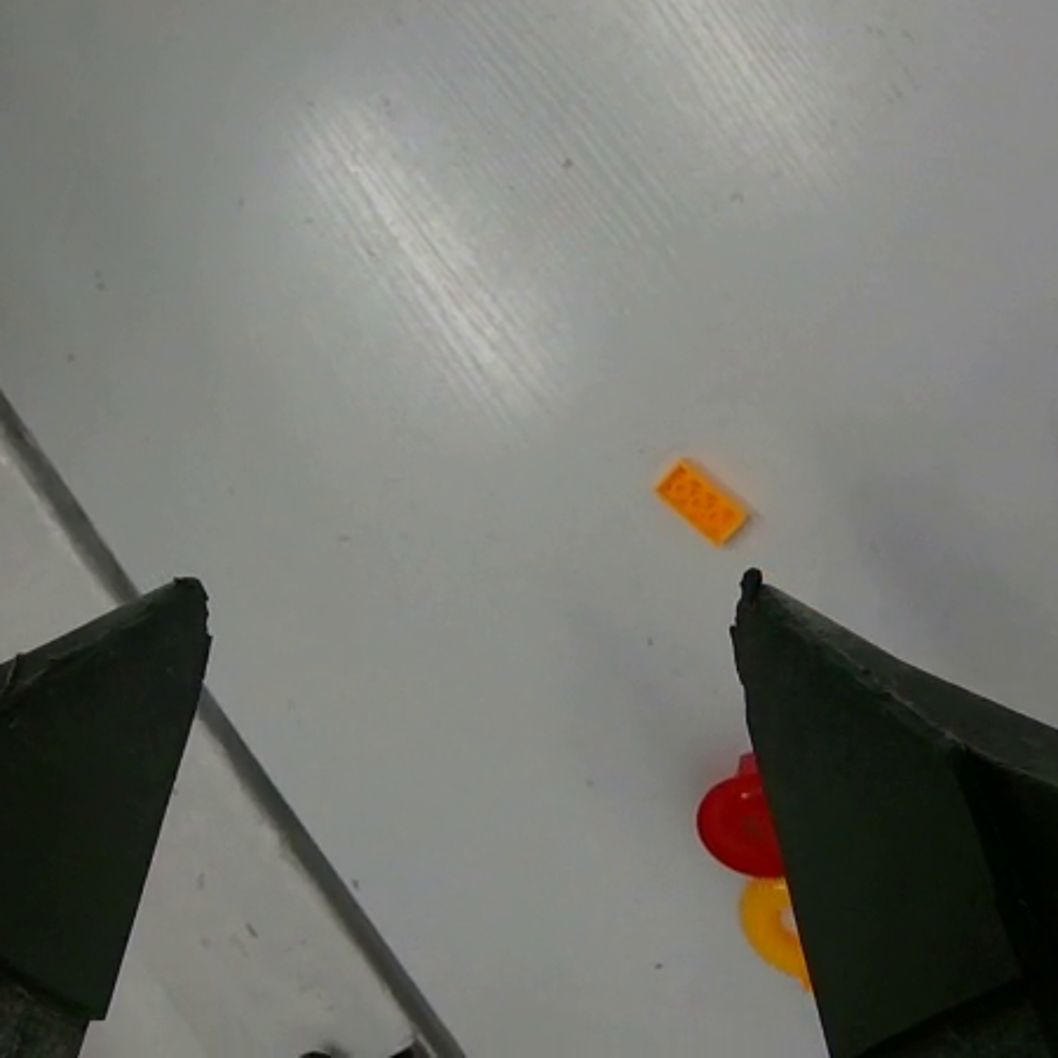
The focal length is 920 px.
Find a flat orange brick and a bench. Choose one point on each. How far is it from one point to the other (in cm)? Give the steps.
Flat orange brick: at (700, 500), depth ≈ 33.8 cm
Bench: at (505, 214), depth ≈ 35.2 cm
Difference across the image ≈ 13.0 cm
Depth difference = 35.2 − 33.8 = 1.4 cm
Total distance = √(difference across the image² + depth difference²) = √(13.0² + 1.4²) = 13.1 cm
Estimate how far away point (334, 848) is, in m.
0.432
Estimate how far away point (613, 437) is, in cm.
35.3
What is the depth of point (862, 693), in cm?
9.6
